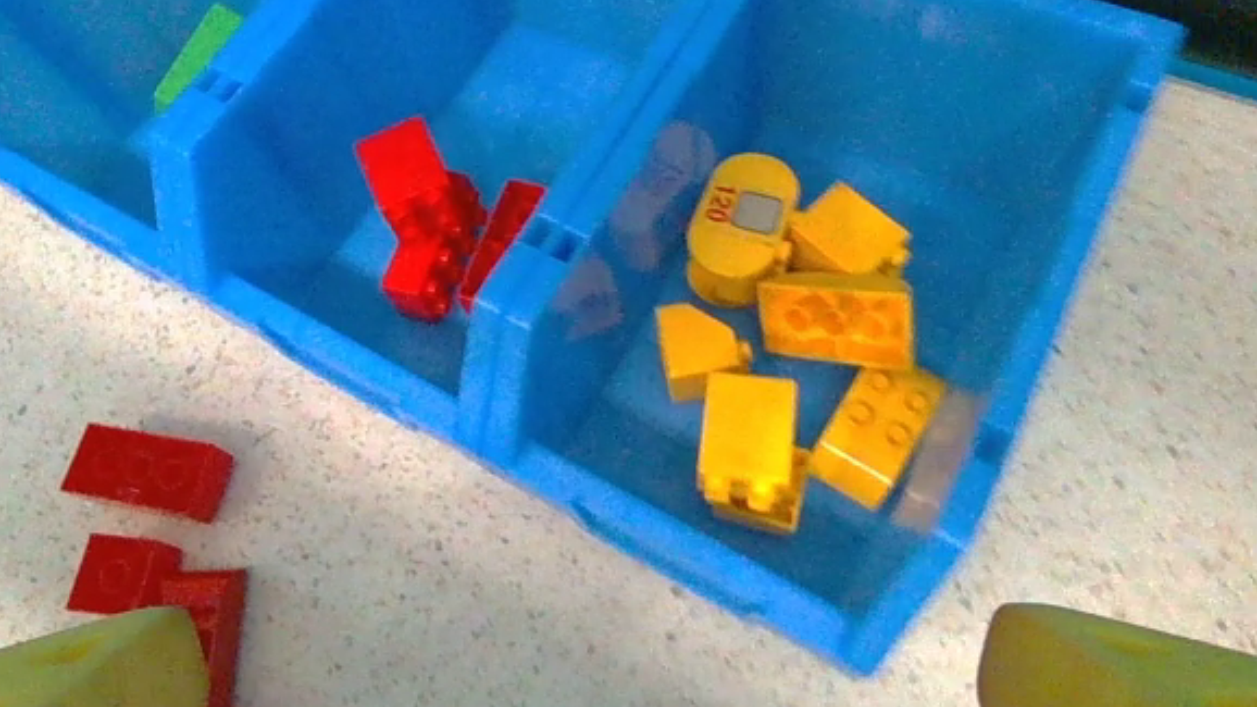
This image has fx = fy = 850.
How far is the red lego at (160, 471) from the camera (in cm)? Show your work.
Actual size ≈ 6.6 cm
Edge pixels: (78, 453), (224, 486)
Apparent size = sqrt((224 - 78)^2 + (486 - 453)^2) = 150 px
Depth = focal length * actual size / apparent size = 850 * 6.6 / 150 = 37.4 cm
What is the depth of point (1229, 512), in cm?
32.8
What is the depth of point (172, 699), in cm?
8.8
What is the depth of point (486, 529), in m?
0.360
